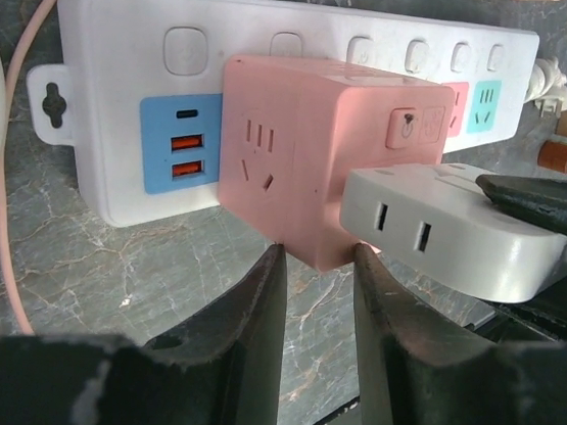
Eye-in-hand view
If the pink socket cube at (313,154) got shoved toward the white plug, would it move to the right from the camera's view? yes
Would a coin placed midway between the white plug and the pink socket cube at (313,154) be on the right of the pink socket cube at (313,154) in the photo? yes
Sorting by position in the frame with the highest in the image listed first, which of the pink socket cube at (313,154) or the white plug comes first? the pink socket cube
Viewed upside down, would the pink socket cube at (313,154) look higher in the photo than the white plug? no
